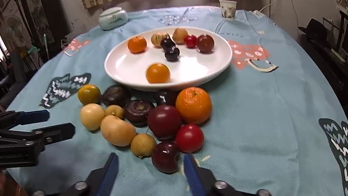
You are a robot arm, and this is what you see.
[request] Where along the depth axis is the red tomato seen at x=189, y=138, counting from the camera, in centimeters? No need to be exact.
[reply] Approx. 16 cm
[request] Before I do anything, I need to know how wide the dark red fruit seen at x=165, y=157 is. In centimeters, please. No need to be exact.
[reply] Approx. 3 cm
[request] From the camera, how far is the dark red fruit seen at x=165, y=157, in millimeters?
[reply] Approx. 149 mm
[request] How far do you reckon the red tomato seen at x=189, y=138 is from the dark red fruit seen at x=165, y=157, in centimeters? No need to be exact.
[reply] Approx. 3 cm
